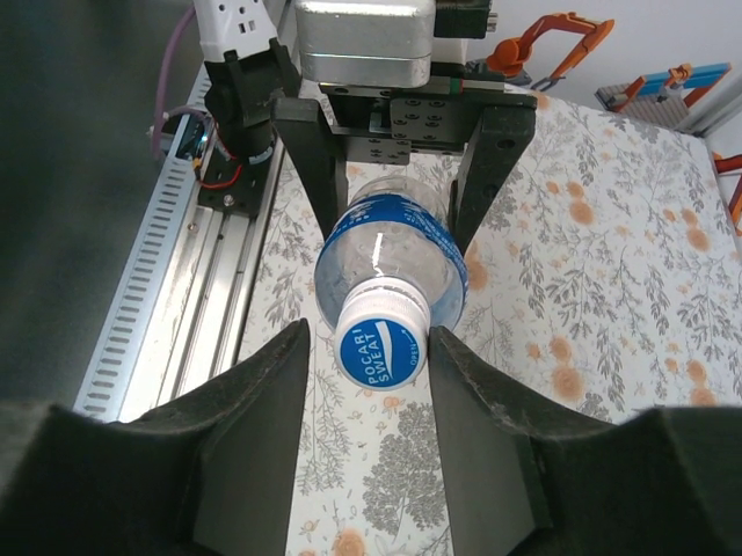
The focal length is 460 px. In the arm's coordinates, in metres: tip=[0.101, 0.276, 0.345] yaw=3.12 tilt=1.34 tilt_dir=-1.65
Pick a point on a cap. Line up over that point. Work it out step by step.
Cap: at (383, 345)
Going straight down, the gripper lands at: (367, 334)
Error right in the image ≈ 0.002 m
Error up in the image ≈ -0.006 m
Image right, in the arm's axes = (cos(yaw), sin(yaw)) = (cos(3.12), sin(3.12)) = (-1.000, 0.022)
Image up, in the arm's axes = (-sin(yaw), cos(yaw)) = (-0.022, -1.000)
Move = error right · image right + error up · image up = 0.002 · (-1.000, 0.022) + (-0.006) · (-0.022, -1.000) = (-0.002, 0.006) m
Goal = tip + move = (0.101, 0.276) + (-0.002, 0.006) = (0.099, 0.282) m
Distance to move = √((-0.002)² + 0.006²) = 0.006 m
Lined up before moving (within 0.02 m)? 0.006 < 0.02, so yes
